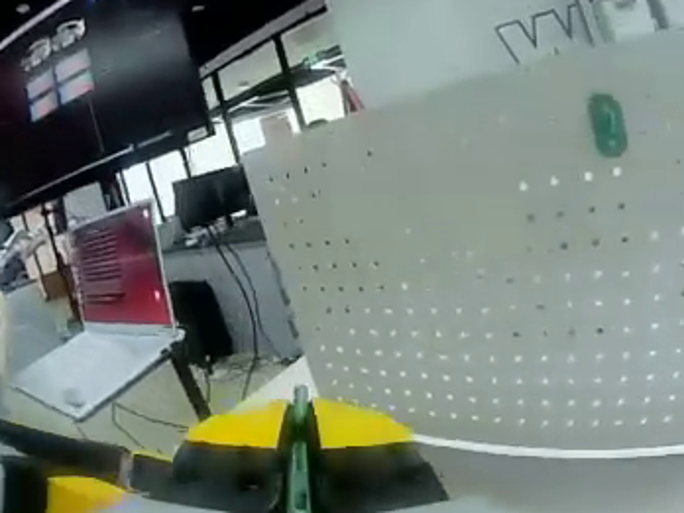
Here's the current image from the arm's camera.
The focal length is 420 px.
Along the viewing direction, how far away is the point at [228, 144] in metres? Roughly is fine. Tell me briefly.
Answer:
Close to 4.8 m.
Along the viewing direction, how far away is the point at [254, 126] in metres? Roughly is fine. Tell me briefly.
Answer:
Close to 4.6 m.
Along the viewing direction, how far away is the point at [586, 272] in metres? Roughly is fine. Tell me briefly.
Answer:
Close to 0.3 m.
Along the viewing direction, how far away is the point at [413, 144] in metres? Roughly is fine. Tell me briefly.
Answer:
Close to 0.3 m.
Along the viewing direction, how far away is the point at [105, 109] in metres? Roughly is fine. Tell me briefly.
Answer:
Close to 0.6 m.
Along the viewing direction, how far away is the point at [315, 22] in metres? Roughly is fine. Tell me briefly.
Answer:
Close to 3.6 m.
Determine the distance from the point at [105, 109] to the point at [254, 126]. I need it in metres. Roughly is fine. Tell me briefly.
Answer:
Just about 4.2 m.
